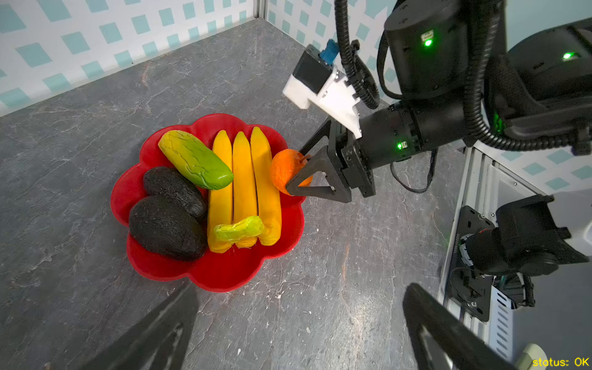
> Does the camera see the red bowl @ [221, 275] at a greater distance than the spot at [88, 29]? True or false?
false
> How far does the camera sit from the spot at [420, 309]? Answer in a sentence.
The spot at [420, 309] lies at roughly 8.2 cm from the camera.
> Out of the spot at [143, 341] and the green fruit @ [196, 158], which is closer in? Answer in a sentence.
Of the spot at [143, 341] and the green fruit @ [196, 158], nearest the camera position is the spot at [143, 341].
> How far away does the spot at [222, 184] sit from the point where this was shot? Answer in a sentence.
The estimated depth of the spot at [222, 184] from the camera is 27.4 cm.
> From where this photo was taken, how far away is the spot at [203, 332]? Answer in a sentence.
The spot at [203, 332] is at a depth of 25.0 cm.
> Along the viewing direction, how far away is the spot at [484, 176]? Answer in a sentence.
In camera coordinates, the spot at [484, 176] has a depth of 51.3 cm.
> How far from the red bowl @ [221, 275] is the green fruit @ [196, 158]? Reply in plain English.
Straight-line distance, the green fruit @ [196, 158] to the red bowl @ [221, 275]: 14.3 cm.
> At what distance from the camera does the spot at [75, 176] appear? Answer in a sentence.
The range from the camera to the spot at [75, 176] is 29.9 cm.
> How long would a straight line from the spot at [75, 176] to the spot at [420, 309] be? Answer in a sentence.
The distance separating the spot at [75, 176] and the spot at [420, 309] is roughly 43.5 cm.
